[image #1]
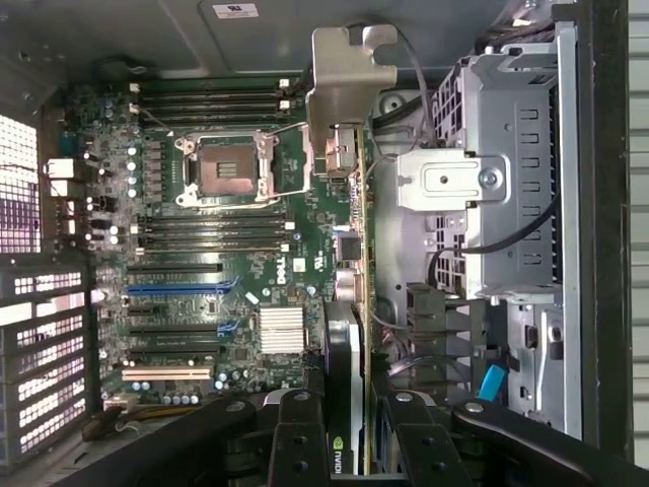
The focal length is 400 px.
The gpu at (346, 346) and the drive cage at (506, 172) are 24 cm apart.
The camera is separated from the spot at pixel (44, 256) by 35 cm.
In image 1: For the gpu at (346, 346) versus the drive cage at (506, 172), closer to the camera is the gpu.
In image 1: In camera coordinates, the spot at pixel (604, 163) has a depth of 24 cm.
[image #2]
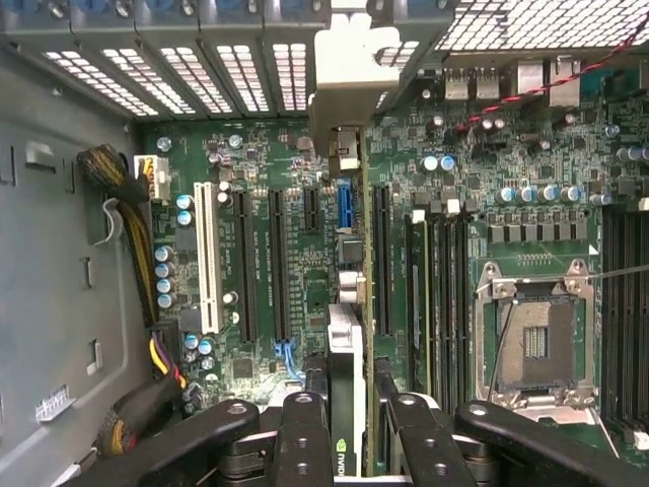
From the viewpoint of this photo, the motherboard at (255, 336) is 24 cm away.
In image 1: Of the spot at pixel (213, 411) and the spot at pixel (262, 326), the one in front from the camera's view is the spot at pixel (213, 411).
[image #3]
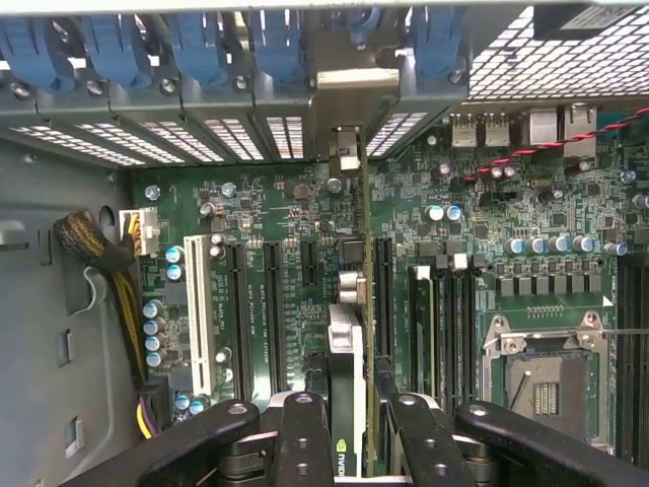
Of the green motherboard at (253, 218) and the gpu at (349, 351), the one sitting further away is the green motherboard.
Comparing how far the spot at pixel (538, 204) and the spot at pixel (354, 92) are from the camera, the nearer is the spot at pixel (354, 92).
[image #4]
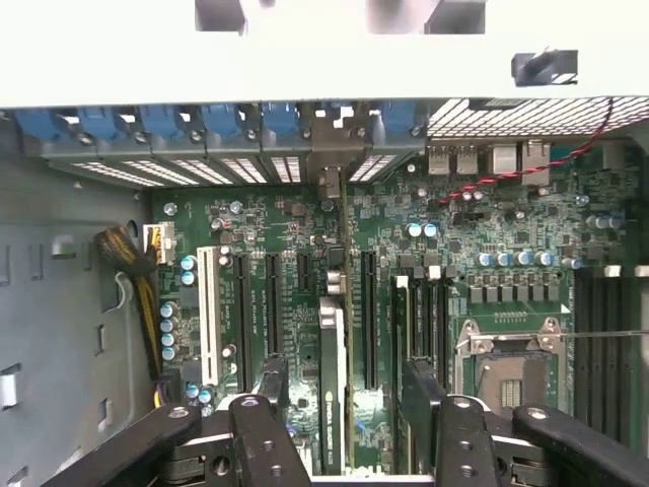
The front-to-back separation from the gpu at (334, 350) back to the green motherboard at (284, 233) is 7 cm.
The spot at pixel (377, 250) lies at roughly 26 cm from the camera.
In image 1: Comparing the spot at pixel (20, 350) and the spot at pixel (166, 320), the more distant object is the spot at pixel (166, 320).
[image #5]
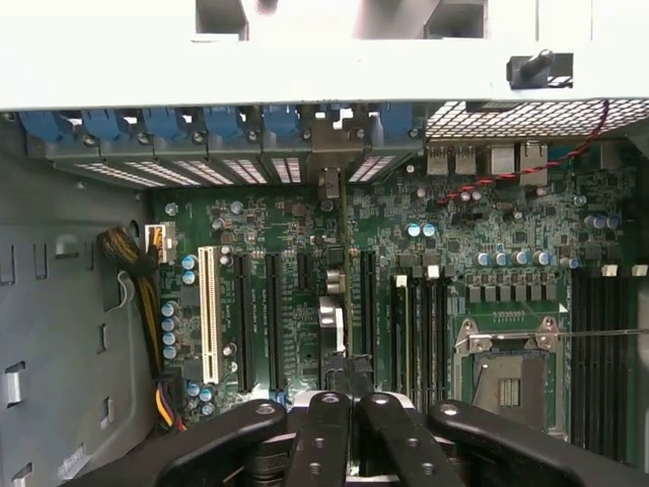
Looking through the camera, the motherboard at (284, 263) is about 26 cm away.
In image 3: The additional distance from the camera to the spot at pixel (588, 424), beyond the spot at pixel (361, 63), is 13 cm.
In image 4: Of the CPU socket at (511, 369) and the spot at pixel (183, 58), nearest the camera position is the spot at pixel (183, 58).
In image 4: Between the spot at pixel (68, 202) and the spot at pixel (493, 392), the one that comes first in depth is the spot at pixel (68, 202).
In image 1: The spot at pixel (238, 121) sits 39 cm from the camera.
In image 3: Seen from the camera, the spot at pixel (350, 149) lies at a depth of 14 cm.
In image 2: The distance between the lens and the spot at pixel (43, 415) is 14 cm.
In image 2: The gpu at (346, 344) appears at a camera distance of 14 cm.
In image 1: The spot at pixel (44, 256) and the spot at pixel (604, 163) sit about 44 cm from each other.
